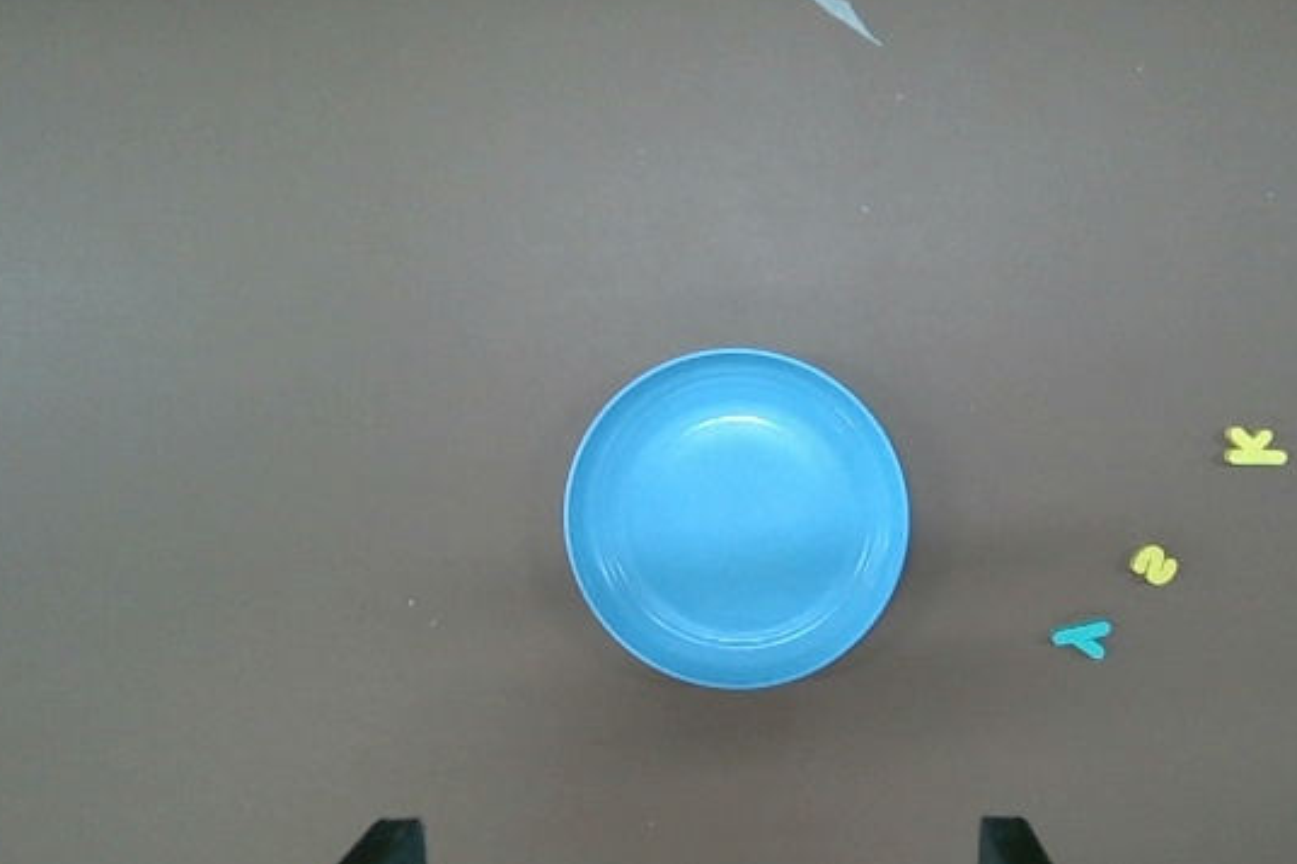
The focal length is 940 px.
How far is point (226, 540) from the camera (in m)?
0.573
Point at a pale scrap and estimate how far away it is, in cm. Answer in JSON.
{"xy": [838, 8], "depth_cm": 52.5}
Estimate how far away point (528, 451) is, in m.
0.561
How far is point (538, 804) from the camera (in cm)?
58.9
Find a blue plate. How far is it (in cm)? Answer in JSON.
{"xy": [734, 521], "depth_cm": 55.6}
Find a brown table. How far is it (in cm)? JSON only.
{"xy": [272, 255], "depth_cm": 55.0}
